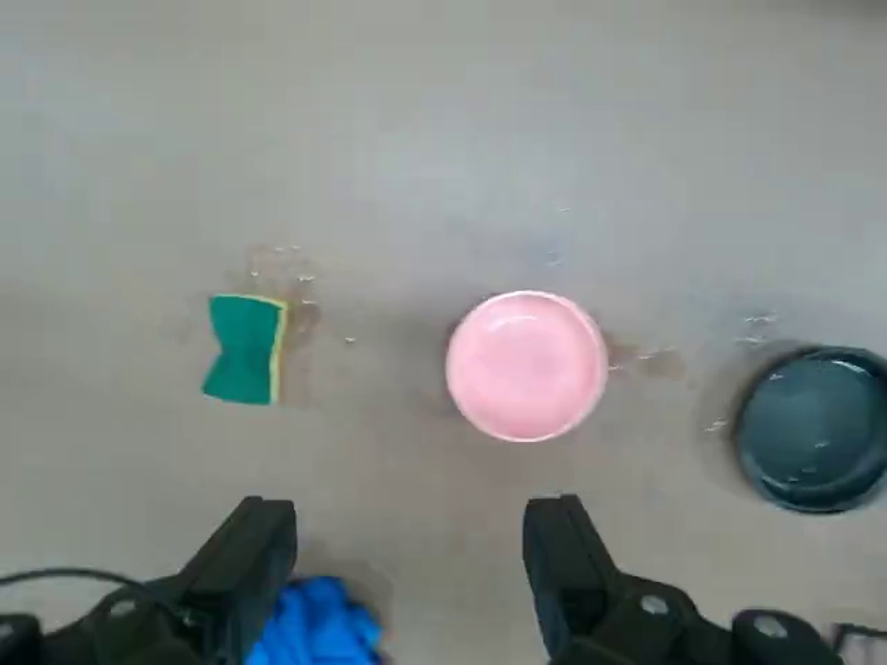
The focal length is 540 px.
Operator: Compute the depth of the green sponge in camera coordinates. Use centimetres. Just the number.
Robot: 49.8
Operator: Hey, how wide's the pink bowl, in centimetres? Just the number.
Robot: 14.4
